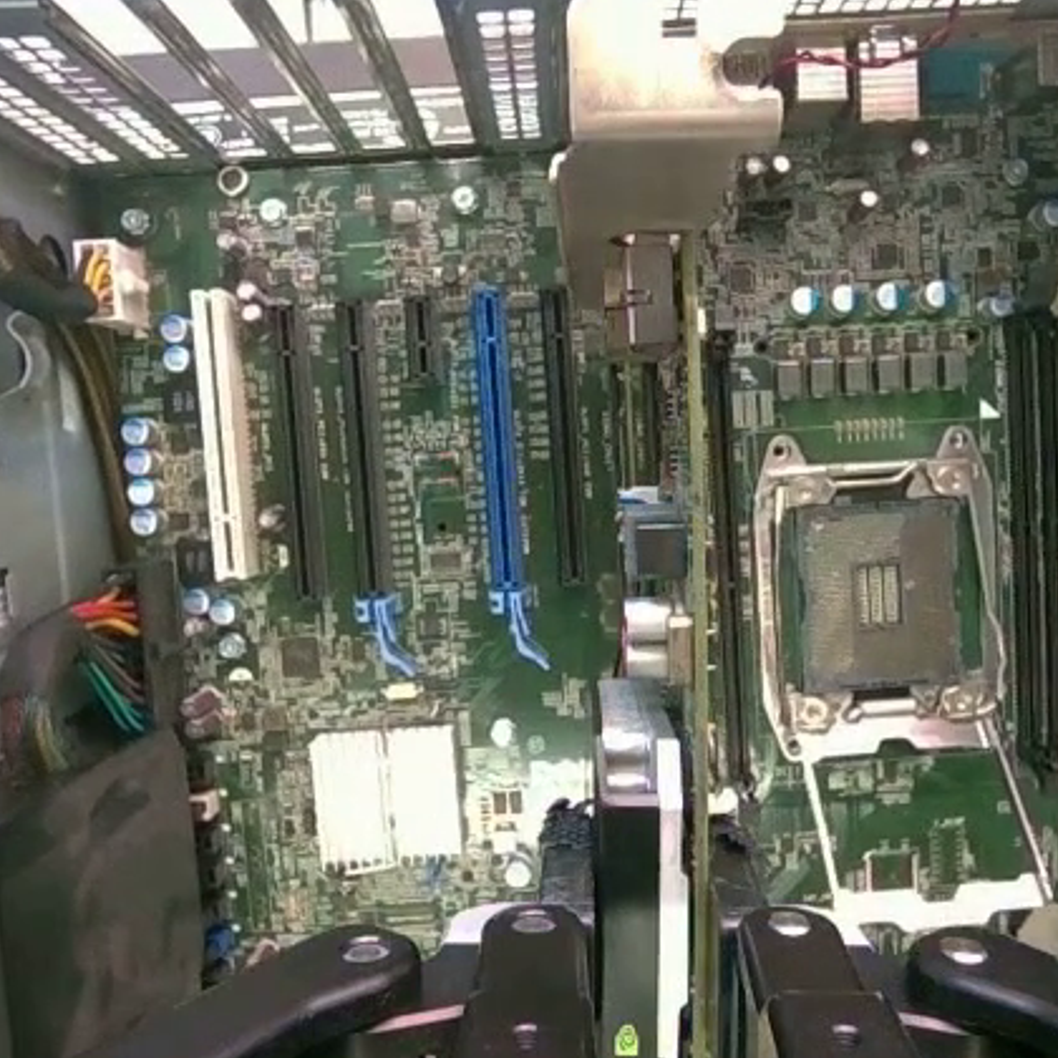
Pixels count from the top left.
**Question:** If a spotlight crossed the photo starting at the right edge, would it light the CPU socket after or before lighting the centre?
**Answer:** Before

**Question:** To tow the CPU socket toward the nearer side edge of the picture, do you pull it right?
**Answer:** Yes

